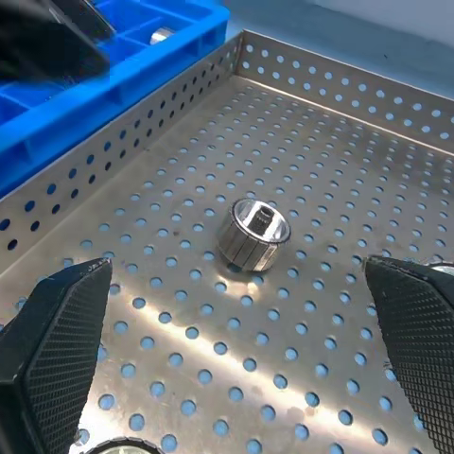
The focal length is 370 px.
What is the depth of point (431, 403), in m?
0.07
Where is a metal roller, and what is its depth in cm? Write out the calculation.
Position in the image: (253, 231)
Edges: (232, 263), (271, 206)
Size in the image = √((271 - 232)² + (263 - 206)²) = 69 px
True size ≈ 4.1 cm
Distance from the camera = focal length × true size / size in the image = 370 × 4.1 / 69 = 22.0 cm
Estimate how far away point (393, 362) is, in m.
0.09
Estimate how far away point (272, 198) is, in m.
0.27
